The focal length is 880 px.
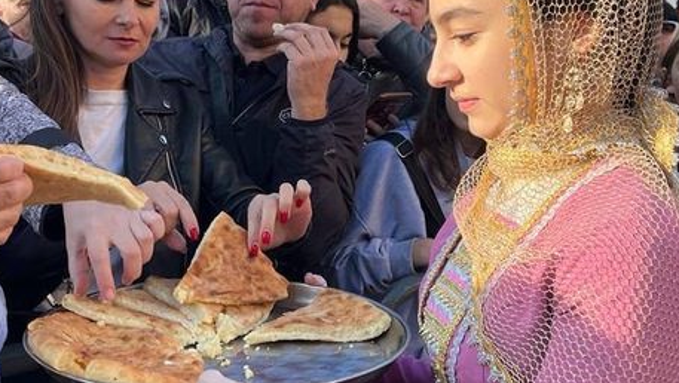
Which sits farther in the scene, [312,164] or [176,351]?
[312,164]

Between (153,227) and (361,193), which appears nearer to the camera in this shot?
(153,227)

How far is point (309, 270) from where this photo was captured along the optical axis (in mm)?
3199

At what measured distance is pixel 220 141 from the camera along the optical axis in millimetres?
3367

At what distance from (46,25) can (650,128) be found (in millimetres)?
1983

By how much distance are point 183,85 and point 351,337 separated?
136 centimetres

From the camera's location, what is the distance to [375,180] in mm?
3541

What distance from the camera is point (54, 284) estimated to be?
8.17 feet

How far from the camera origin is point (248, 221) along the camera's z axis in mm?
2621

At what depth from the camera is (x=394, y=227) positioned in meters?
3.51

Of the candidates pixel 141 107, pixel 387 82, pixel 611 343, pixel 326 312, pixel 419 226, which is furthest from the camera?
pixel 387 82

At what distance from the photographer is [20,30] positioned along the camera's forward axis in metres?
4.13

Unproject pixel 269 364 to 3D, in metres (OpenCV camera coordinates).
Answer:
(-0.17, 0.41, 2.11)

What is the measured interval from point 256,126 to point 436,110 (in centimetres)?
76

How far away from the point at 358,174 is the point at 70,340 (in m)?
1.80

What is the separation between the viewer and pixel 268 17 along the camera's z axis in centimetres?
362

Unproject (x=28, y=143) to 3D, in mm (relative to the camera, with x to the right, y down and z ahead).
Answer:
(-822, -128, 2273)

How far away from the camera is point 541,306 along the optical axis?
1.78m

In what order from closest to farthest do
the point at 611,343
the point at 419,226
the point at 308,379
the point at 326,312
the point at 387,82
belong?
the point at 611,343, the point at 308,379, the point at 326,312, the point at 419,226, the point at 387,82

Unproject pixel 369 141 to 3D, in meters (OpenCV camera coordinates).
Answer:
(0.13, -0.22, 3.88)

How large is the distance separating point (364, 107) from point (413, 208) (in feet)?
1.50

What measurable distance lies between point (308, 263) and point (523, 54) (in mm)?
1537

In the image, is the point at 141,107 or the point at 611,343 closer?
the point at 611,343
